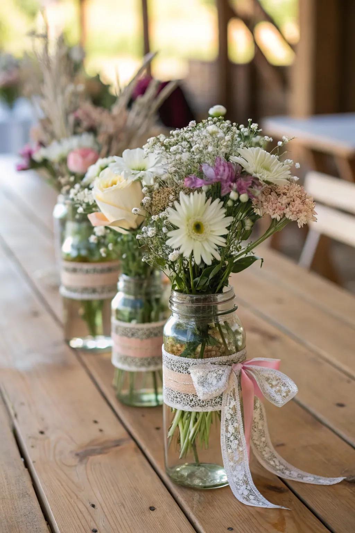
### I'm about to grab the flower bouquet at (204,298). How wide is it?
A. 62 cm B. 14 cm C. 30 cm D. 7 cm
B

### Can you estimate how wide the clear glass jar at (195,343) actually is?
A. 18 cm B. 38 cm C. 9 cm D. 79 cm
C

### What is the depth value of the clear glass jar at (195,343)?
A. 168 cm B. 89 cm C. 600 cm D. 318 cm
B

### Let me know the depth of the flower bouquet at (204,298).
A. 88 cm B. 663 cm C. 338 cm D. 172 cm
A

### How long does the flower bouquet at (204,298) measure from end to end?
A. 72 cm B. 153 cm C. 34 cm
C

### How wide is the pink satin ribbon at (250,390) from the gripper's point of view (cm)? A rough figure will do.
2 cm

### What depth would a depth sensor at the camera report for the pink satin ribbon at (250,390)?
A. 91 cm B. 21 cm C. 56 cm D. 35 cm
A

